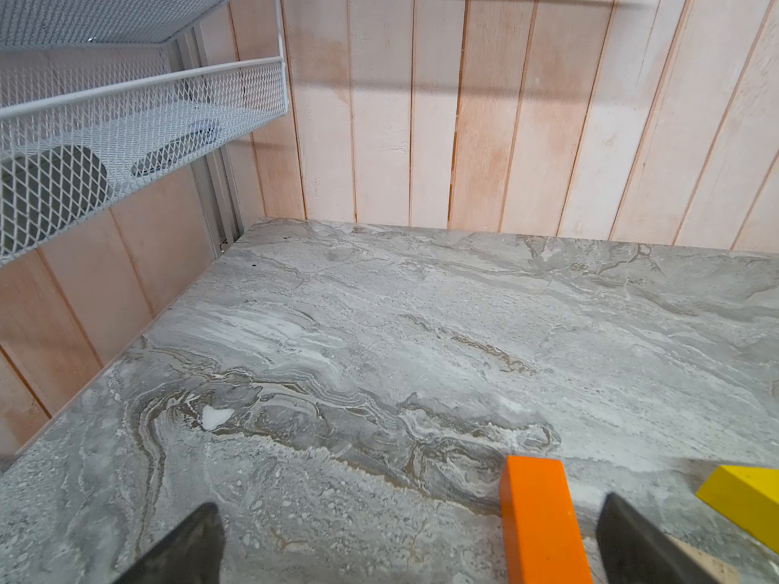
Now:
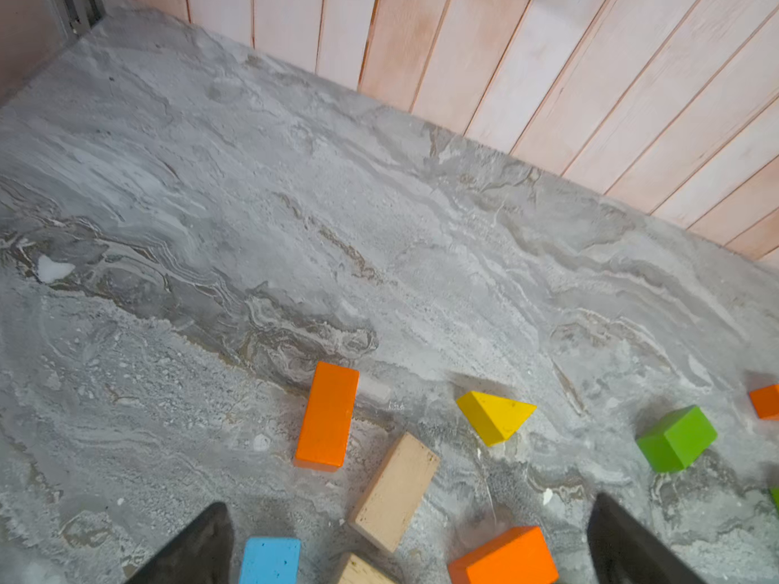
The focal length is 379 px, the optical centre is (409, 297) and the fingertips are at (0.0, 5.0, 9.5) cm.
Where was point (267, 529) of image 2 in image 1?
out of view
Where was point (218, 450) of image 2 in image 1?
out of view
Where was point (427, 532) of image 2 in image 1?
out of view
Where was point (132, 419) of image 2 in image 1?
[303, 569]
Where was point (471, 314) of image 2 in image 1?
[655, 387]
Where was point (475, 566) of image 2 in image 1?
out of view
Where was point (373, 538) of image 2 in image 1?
out of view
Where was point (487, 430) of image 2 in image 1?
[773, 526]
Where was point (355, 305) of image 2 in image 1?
[516, 400]
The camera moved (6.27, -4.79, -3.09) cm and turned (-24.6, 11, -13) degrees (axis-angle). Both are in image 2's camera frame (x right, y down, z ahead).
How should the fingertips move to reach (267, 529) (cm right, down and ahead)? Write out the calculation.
In image 1: out of view, so can't triangulate
Depth by eye ~ 22.6 cm
Right of the camera ~ -8.5 cm
Down from the camera ~ 12.9 cm
Offset = (right, down, depth) - fingertips = (-8.5, 12.9, 22.6) - (0.0, 5.0, 9.5) = (-8.5, 7.9, 13.1) cm
Between the fingers? no
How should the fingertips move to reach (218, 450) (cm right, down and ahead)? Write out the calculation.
In image 1: out of view, so can't triangulate
Depth by eye ~ 23.6 cm
Right of the camera ~ -11.9 cm
Down from the camera ~ 8.9 cm
Offset = (right, down, depth) - fingertips = (-11.9, 8.9, 23.6) - (0.0, 5.0, 9.5) = (-11.9, 3.9, 14.1) cm
Between the fingers? no
